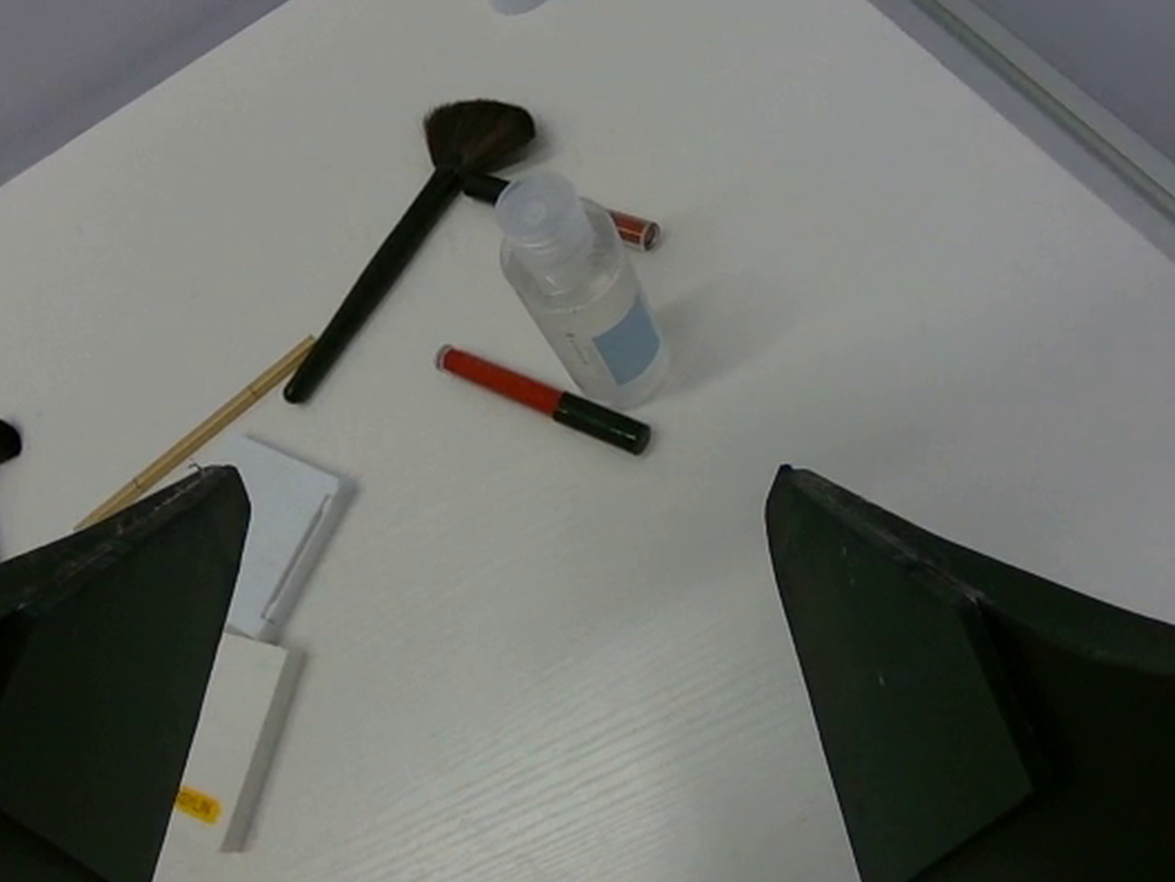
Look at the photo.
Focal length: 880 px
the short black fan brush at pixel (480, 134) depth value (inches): 17
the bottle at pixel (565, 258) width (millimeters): 36
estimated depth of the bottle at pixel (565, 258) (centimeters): 27
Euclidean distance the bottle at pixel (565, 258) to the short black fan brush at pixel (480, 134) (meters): 0.19
